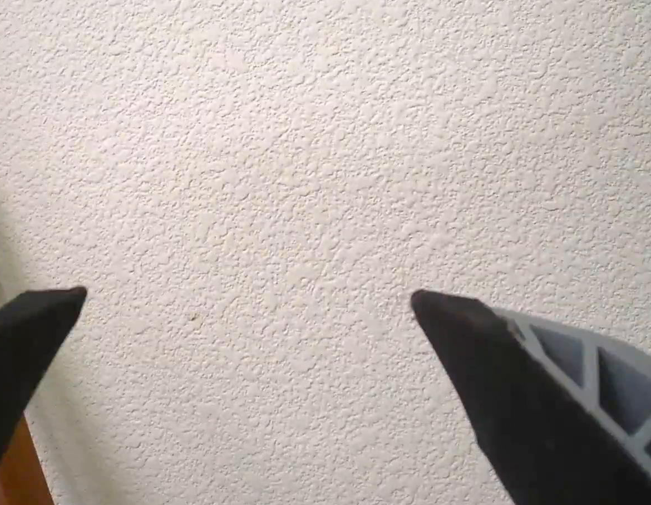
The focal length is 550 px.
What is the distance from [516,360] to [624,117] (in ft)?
0.670

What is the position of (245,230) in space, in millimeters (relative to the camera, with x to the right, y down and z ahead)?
(-40, -10, 284)

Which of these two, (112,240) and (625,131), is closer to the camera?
(625,131)

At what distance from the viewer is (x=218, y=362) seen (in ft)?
0.975

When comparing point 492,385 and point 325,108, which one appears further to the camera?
point 325,108

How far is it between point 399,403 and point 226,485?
0.355 ft

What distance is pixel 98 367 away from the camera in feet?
1.023

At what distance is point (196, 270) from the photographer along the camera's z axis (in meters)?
0.292

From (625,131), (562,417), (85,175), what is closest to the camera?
(562,417)

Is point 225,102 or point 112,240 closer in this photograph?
point 225,102

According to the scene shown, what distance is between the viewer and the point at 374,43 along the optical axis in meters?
0.259

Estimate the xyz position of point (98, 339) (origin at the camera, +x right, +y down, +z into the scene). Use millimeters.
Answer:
(-131, 54, 310)

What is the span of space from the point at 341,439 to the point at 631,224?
0.173 m

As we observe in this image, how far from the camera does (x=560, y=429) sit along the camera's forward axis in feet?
0.259

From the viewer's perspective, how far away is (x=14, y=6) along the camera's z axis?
29.1 cm

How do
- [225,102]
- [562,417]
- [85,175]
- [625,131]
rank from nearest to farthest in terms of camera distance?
[562,417], [625,131], [225,102], [85,175]

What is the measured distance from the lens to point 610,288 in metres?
0.258

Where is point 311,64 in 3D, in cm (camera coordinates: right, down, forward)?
(-0.5, -9.4, 26.6)

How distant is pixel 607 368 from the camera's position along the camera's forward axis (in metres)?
0.084

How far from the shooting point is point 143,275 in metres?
0.298

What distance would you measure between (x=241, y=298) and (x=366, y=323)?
0.066 metres

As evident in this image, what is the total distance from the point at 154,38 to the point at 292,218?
127mm

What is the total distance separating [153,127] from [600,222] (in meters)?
0.228
